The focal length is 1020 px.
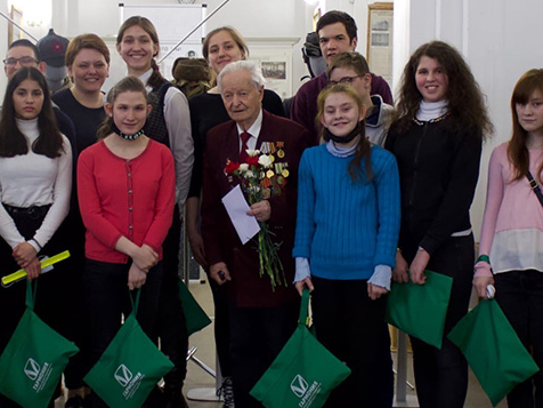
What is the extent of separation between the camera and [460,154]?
385 centimetres

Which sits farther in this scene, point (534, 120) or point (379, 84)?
point (379, 84)

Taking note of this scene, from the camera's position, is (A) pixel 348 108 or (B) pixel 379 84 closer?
(A) pixel 348 108

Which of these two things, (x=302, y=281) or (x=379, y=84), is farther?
(x=379, y=84)

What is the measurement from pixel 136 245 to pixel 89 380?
0.56 m

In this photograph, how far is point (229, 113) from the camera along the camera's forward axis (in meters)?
4.15

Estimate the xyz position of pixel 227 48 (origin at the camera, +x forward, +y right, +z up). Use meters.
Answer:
(4.60, -0.20, 0.71)

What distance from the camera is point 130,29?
457 centimetres

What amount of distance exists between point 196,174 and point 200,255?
0.40 meters

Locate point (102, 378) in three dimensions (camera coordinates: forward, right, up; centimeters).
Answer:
(397, -66, -68)

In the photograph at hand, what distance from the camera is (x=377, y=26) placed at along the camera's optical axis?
9.69m

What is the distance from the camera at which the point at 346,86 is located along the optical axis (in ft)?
12.6

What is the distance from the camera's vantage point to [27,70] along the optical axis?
163 inches

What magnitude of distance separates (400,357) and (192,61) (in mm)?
1779

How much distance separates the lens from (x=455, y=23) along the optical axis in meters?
6.16

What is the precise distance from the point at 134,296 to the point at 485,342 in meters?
1.40

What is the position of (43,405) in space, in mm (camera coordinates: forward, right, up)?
(4047, -904, -795)

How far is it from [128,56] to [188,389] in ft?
5.82

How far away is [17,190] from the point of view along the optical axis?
4.15m

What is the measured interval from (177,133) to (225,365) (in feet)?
3.67

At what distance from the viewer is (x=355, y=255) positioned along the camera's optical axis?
152 inches
